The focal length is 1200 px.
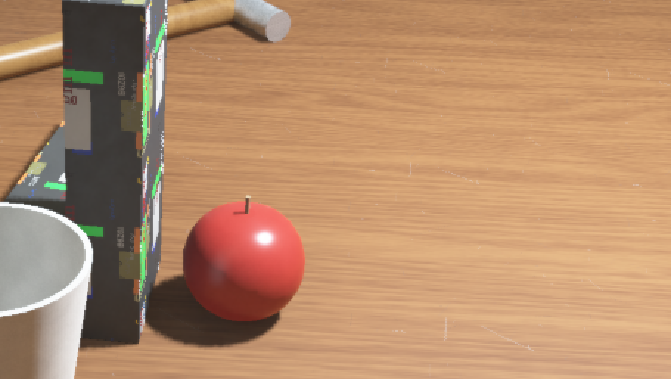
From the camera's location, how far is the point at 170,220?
2.447ft

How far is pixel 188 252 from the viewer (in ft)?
2.110

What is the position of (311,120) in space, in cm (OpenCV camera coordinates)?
(-1.7, -5.1, 88.4)

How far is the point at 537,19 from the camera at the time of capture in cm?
109.7

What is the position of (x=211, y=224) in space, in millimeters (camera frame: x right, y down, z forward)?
(-66, 19, 639)

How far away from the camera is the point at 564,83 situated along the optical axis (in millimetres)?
981

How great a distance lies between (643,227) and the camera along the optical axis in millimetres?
794

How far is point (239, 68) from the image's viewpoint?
0.951 m

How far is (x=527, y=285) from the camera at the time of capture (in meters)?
0.723

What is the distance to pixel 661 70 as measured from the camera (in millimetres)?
1021

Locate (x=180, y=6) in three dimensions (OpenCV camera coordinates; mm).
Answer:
(-128, -151, 986)

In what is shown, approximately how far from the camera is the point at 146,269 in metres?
0.641
